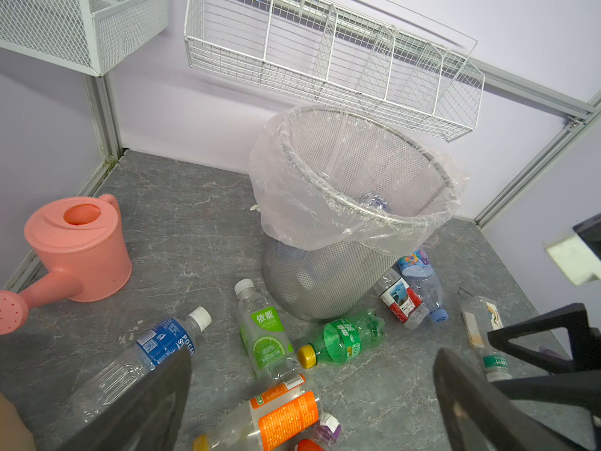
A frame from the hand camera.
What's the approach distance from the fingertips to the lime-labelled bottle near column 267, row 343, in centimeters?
About 19.1 centimeters.

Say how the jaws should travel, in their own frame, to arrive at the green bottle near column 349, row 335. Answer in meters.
It's 0.074 meters right, 0.250 meters down and 0.226 meters forward.

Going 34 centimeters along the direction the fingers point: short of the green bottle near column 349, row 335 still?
no

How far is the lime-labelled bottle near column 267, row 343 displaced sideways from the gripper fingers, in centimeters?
For the lime-labelled bottle near column 267, row 343: 5.3 centimeters left.

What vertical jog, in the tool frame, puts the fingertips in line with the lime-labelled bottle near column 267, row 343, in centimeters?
Move 22.4 centimeters down.

